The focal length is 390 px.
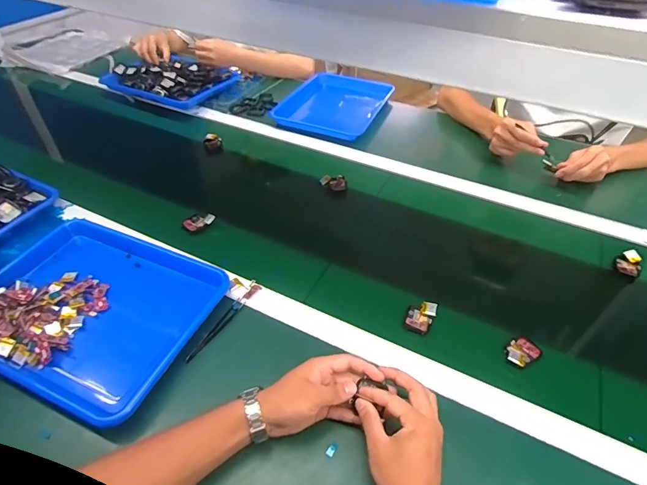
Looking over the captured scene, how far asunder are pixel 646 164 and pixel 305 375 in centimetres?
88.0

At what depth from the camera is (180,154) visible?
179.6cm

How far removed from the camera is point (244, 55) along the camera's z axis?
42.76 inches

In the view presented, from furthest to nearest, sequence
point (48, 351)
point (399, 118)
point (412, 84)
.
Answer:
1. point (412, 84)
2. point (399, 118)
3. point (48, 351)

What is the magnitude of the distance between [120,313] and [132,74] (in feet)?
2.62

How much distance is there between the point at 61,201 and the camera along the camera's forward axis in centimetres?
72.3

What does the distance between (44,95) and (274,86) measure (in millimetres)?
757

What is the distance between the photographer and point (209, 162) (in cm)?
190.5

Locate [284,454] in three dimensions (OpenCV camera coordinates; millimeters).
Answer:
(-44, 240, 443)

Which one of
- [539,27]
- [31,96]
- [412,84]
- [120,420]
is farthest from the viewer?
[412,84]

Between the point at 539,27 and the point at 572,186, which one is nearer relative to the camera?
the point at 539,27

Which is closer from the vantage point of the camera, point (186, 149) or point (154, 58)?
point (154, 58)

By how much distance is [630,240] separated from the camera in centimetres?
68.5

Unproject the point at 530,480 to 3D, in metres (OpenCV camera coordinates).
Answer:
(0.225, 0.258, 0.422)

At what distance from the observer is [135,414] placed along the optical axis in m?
0.48

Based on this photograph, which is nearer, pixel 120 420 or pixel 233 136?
pixel 120 420

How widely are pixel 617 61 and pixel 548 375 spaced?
413mm

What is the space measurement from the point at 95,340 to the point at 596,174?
0.91 metres

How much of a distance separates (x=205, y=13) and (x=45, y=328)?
1.474ft

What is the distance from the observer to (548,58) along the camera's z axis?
0.836ft

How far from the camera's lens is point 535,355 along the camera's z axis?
52.7cm

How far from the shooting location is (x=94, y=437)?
0.46 meters

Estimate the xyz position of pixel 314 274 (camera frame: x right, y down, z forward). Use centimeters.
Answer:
(-1.4, 5.3, 63.6)
